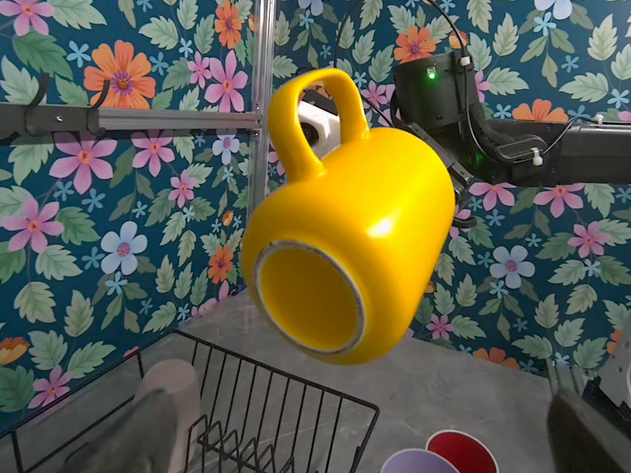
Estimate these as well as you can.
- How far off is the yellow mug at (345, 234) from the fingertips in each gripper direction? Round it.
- 1 cm left, 1 cm up, 6 cm forward.
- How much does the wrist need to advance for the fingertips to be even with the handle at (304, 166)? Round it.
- 8 cm.
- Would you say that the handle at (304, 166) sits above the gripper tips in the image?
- Yes.
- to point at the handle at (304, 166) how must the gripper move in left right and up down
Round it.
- 2 cm left, 3 cm up.
